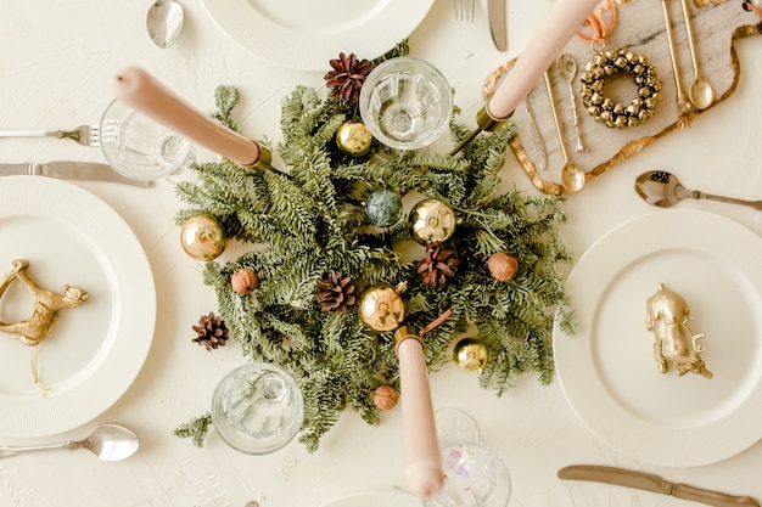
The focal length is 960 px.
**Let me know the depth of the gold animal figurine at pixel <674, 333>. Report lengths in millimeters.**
993 mm

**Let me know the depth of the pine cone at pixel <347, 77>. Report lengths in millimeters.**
992 mm

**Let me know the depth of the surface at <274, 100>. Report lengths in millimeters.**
1049 mm

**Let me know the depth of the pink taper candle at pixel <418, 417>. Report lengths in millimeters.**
782 mm

